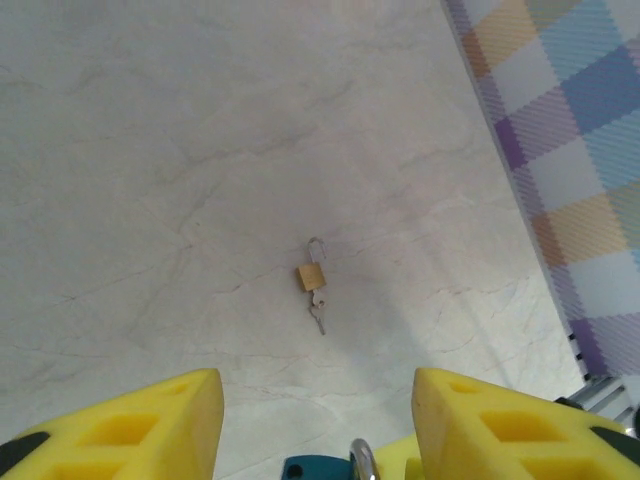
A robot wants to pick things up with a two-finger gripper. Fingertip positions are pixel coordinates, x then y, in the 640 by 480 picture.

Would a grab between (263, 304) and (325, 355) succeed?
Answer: No

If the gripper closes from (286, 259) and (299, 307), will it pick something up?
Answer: No

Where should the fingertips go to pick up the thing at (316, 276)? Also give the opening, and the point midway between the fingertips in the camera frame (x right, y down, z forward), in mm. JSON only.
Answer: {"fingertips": [[288, 284], [328, 272]], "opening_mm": 45, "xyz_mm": [-5, 36, 381]}

